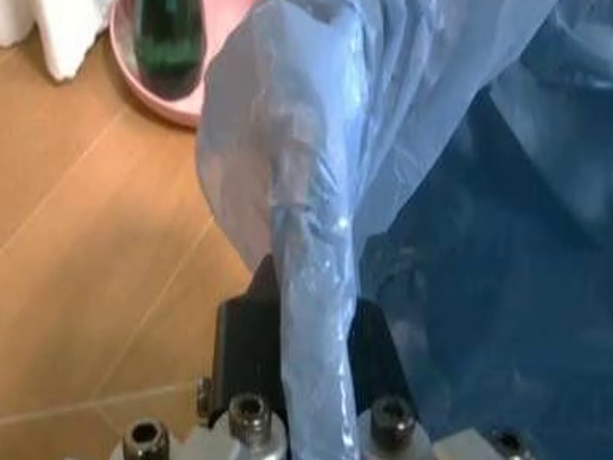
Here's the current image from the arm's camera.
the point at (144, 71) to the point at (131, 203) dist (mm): 112
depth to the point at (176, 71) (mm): 538
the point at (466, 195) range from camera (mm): 228
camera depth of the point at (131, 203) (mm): 503
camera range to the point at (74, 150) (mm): 515
